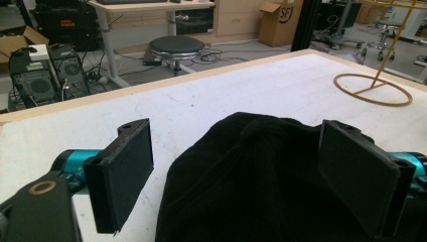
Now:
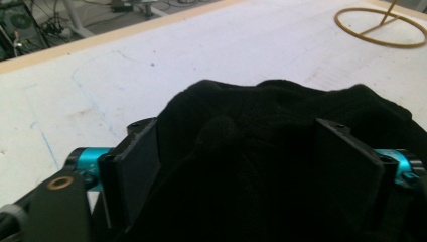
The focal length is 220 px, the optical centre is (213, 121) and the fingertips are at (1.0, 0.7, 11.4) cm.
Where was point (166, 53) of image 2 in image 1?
[202, 98]
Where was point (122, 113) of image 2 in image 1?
[172, 136]
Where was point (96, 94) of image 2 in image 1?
[152, 122]
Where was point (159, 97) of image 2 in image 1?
[198, 127]
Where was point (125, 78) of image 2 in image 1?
[173, 113]
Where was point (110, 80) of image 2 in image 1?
[162, 113]
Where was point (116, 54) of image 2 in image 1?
[165, 96]
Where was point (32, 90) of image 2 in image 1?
[108, 116]
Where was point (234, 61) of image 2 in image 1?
[253, 106]
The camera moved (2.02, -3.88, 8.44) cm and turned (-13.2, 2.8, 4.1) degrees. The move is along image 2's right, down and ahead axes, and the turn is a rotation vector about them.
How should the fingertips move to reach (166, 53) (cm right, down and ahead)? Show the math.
In image 1: (202, 98)
Lens distortion: small
With the camera's turn undone = (202, 98) rotated by (13.2, -2.8, -4.1) degrees = (187, 46)
Parallax in x = 187 - 166 = 21 px
Pixels from centre = 187 - 213 = -26 px
Depth = (focal length * move right - pixels from centre * move ahead) / parallax = (220 * 2.02 - (-26) * 8.44) / 21 = (444.4 - (-219.44)) / 21 = 663.84 / 21 = 31.6 cm
Right of the camera = (x - centre x) * depth / focal length = (166 - 213) * 31.6 / 220 = -6.8 cm
Down from the camera = (y - centre y) * depth / focal length = (53 - 121) * 31.6 / 220 = -9.8 cm
Offset = (right, down, depth) - fingertips = (-6.8, -9.8, 31.6) - (1.0, 0.7, 11.4) = (-7.8, -10.5, 20.2) cm
Between the fingers? no
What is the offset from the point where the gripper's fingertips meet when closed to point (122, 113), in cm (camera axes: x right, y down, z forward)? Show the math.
In image 1: (172, 136)
Lens distortion: small
With the camera's turn undone = (172, 136) rotated by (13.2, -2.8, -4.1) degrees = (160, 88)
Parallax in x = 160 - 122 = 38 px
Pixels from centre = 160 - 213 = -53 px
Depth = (focal length * move right - pixels from centre * move ahead) / parallax = (220 * 2.02 - (-53) * 8.44) / 38 = (444.4 - (-447.32)) / 38 = 891.72 / 38 = 23.5 cm
Right of the camera = (x - centre x) * depth / focal length = (122 - 213) * 23.5 / 220 = -9.7 cm
Down from the camera = (y - centre y) * depth / focal length = (113 - 121) * 23.5 / 220 = -0.9 cm
Offset = (right, down, depth) - fingertips = (-9.7, -0.9, 23.5) - (1.0, 0.7, 11.4) = (-10.7, -1.6, 12.1) cm
Between the fingers? no
